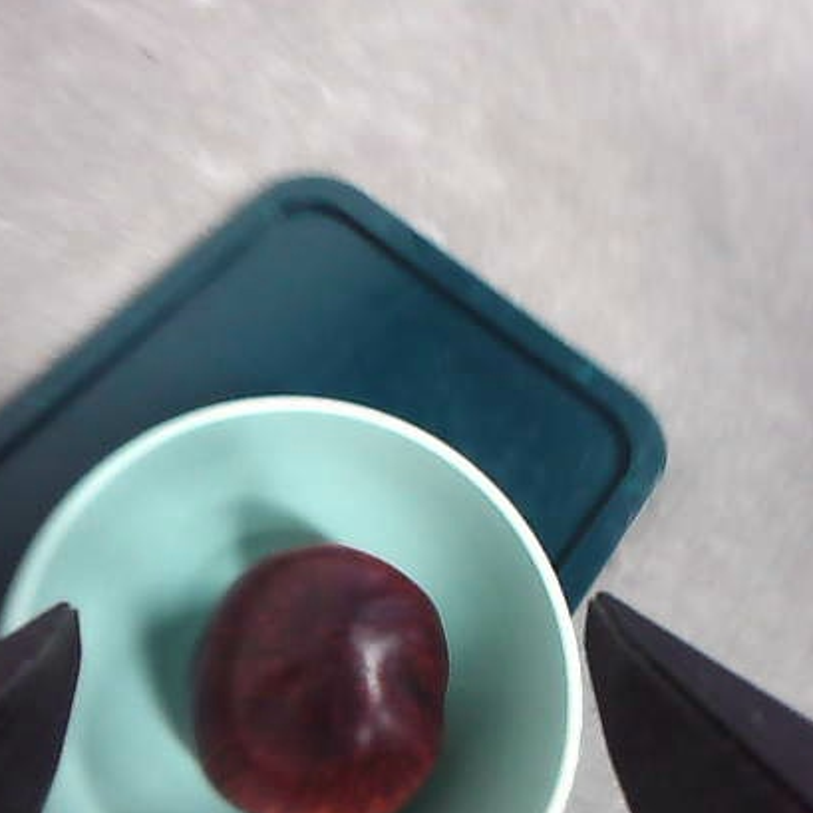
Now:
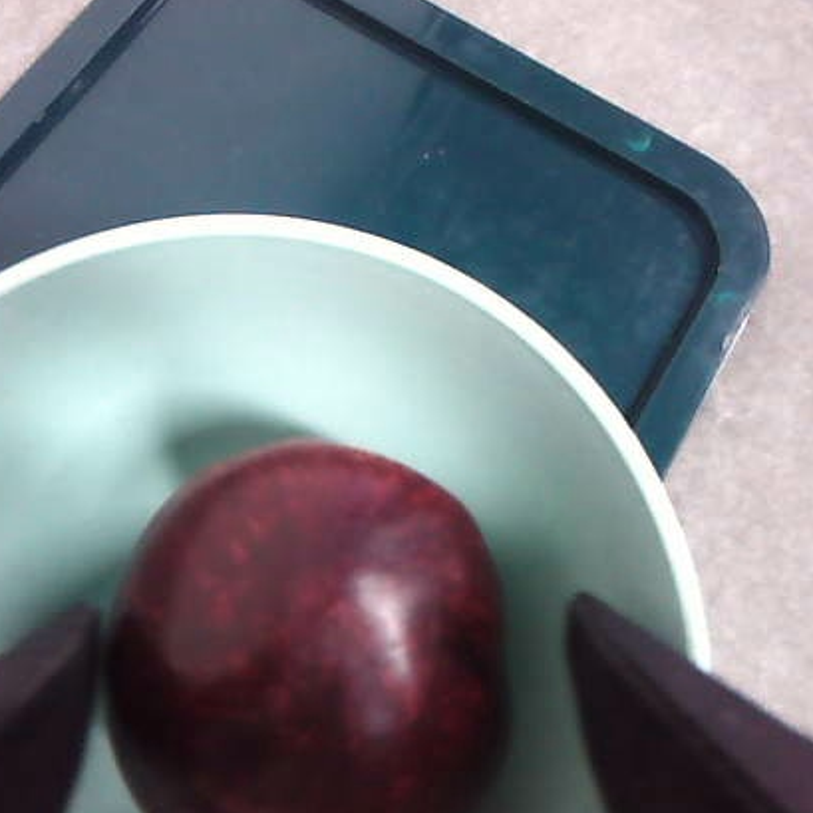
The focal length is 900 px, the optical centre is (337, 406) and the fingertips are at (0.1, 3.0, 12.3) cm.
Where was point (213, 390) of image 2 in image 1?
[274, 507]
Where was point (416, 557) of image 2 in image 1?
[390, 621]
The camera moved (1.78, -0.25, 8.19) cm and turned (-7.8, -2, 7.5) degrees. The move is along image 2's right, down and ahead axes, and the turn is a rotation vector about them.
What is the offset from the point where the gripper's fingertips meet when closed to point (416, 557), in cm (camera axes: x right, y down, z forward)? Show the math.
Match in image 1: (390, 621)
Lens distortion: small
With the camera's turn undone = (390, 621) rotated by (7.8, 2, -7.5) degrees = (439, 485)
Disparity in y = 485 − 557 = -72 px
Pixels from centre = 485 − 406 = 79 px
Depth = (focal length × move down − pixels from centre × move ahead) ÷ disparity = (900 × (-0.25) − 79 × 8.19) ÷ (-72) = (-225 − 647.01) ÷ (-72) = -872.01 ÷ (-72) = 12.1 cm
Right of the camera = (x − centre x) × depth ÷ focal length = (416 − 337) × 12.1 ÷ 900 = 1.1 cm
Down from the camera = (y − centre y) × depth ÷ focal length = (557 − 406) × 12.1 ÷ 900 = 2.0 cm
Offset = (right, down, depth) − fingertips = (1.1, 2.0, 12.1) − (0.1, 3.0, 12.3) = (1.0, -1.0, -0.2) cm
Is that point where the fingertips would close? yes
